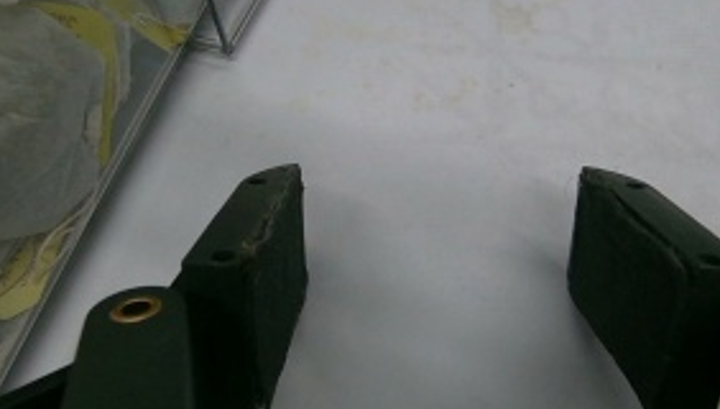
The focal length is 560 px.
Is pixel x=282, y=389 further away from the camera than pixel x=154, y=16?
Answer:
no
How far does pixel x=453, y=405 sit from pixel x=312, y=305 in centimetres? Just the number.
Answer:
3.2
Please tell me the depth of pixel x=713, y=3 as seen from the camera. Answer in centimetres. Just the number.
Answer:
14.3
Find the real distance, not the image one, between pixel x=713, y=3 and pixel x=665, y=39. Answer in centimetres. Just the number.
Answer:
2.2
